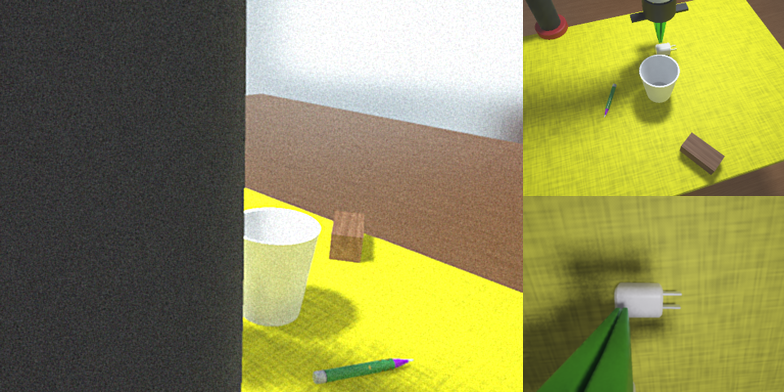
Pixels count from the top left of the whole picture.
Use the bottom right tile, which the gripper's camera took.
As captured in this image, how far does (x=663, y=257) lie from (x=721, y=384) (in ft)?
0.566

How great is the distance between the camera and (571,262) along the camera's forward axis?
13.9cm

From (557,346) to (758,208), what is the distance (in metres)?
0.232

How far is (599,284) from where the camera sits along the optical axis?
0.146 meters

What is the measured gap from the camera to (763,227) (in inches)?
5.36

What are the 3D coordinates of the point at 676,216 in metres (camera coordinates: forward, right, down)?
(0.130, 0.019, -0.065)

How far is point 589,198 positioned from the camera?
0.405ft

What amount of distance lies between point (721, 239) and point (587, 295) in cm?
13.4

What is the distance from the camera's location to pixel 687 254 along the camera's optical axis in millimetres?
141

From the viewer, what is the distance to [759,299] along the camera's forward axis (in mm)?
158

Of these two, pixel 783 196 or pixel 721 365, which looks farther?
pixel 721 365

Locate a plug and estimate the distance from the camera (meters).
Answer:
(643, 299), 0.124 meters

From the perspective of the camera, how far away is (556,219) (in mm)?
127

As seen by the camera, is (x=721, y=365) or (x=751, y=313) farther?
(x=721, y=365)

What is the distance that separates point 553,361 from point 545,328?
4.1cm

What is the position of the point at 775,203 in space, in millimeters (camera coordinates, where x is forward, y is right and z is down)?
(130, 102, -76)

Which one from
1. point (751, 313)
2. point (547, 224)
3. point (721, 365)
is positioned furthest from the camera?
point (721, 365)

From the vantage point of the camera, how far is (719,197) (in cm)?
12.7
